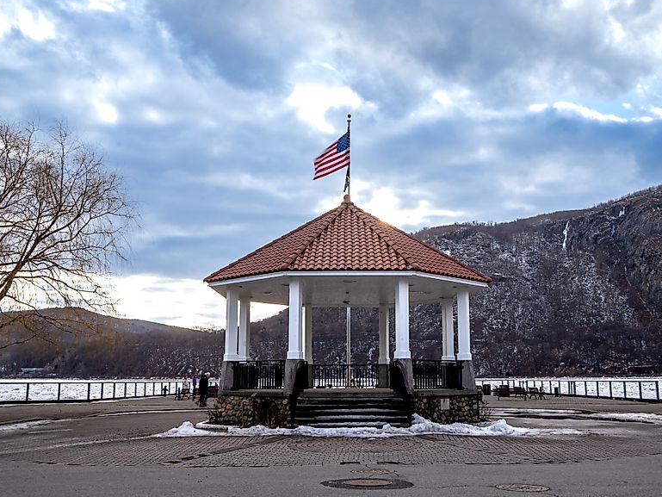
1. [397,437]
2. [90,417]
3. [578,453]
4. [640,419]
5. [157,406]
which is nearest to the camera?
[578,453]

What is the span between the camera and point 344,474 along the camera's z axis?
32.7 feet

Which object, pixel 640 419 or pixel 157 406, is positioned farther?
pixel 157 406

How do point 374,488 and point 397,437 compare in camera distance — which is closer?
point 374,488

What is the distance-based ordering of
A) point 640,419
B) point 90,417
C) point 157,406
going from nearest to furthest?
point 640,419 < point 90,417 < point 157,406

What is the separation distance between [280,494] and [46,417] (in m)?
19.3

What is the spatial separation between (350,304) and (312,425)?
8960 mm

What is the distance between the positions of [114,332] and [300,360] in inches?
299

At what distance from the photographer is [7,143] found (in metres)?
21.3

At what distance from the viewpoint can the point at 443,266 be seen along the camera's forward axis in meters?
20.3

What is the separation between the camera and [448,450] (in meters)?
12.9

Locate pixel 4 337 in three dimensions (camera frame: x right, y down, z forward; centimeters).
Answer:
(-985, 268, 2184)

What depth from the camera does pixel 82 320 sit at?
22111 millimetres

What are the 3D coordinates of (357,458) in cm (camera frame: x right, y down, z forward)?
(44, 346, 1183)

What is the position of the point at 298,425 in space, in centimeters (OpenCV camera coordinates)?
(-78, 424, 1718)

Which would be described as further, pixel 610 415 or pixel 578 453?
pixel 610 415

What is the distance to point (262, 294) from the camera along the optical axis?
22641mm

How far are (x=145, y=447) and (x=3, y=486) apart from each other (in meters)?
4.98

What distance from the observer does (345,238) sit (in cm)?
2087

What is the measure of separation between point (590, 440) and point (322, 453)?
5.80 m

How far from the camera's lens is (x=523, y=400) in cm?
3731

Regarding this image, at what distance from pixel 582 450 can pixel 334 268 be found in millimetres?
7706

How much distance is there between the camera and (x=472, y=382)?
769 inches
